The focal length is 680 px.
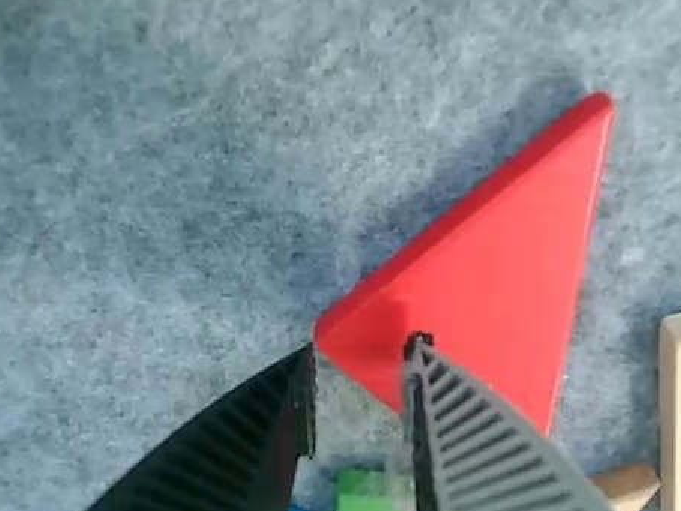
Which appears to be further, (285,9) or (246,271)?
(246,271)

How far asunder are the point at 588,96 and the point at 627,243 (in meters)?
0.030

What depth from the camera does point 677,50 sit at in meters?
0.109

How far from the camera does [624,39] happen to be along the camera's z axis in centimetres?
10.9

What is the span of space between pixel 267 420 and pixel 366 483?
53mm

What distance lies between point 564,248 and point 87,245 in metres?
0.088

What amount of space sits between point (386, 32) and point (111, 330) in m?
0.080

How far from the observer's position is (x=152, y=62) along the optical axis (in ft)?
0.370

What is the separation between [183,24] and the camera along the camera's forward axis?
0.110 meters

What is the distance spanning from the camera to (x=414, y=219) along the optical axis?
0.125 metres

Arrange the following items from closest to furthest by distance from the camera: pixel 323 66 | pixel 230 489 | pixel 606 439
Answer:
pixel 230 489
pixel 323 66
pixel 606 439

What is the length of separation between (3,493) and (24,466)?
12 millimetres

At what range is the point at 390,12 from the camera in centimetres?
10.8

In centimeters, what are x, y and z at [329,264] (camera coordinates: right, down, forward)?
(-0.2, 0.2, 12.9)

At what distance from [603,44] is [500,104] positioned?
18 millimetres

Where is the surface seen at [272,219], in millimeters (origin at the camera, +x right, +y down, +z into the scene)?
(-13, -7, 125)

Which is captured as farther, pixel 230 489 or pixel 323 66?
pixel 323 66

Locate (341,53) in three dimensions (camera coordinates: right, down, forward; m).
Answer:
(0.000, -0.033, 0.111)

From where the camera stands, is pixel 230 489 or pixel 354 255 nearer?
pixel 230 489

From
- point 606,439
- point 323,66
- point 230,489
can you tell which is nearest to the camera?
point 230,489

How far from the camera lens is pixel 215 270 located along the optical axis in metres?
0.131

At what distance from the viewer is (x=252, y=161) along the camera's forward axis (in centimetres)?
12.0

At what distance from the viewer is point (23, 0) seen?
4.30 inches
